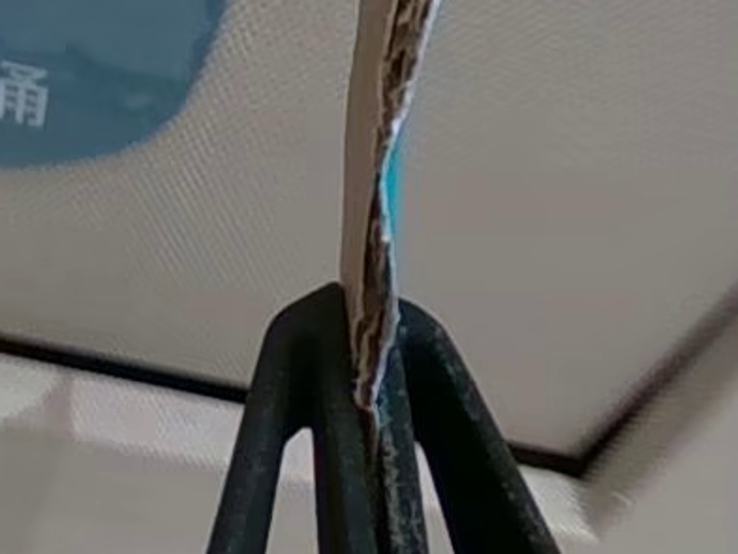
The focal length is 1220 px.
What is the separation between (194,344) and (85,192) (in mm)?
45

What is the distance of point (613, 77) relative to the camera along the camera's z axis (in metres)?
0.184

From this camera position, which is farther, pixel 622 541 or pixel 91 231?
pixel 622 541

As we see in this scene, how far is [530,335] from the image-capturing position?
234 millimetres

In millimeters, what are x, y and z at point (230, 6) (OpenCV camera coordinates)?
(-20, -37, 171)

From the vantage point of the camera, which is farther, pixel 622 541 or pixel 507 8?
pixel 622 541

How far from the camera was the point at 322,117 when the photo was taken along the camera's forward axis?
188 millimetres

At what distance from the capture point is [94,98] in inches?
7.22

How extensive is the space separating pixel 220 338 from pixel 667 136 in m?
0.089

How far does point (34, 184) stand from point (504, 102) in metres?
0.075

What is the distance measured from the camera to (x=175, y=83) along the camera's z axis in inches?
7.16

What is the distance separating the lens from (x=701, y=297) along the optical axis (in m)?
0.221

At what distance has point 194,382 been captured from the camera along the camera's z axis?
24.3 centimetres

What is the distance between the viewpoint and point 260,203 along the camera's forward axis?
204 millimetres

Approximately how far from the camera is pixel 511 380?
0.804 feet

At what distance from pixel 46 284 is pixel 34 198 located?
0.022 meters

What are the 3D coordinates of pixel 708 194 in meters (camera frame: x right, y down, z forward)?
(0.053, -0.013, 0.203)

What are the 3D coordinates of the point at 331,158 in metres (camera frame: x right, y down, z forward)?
(-0.007, -0.018, 0.196)

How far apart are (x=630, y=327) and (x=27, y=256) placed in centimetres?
10.9
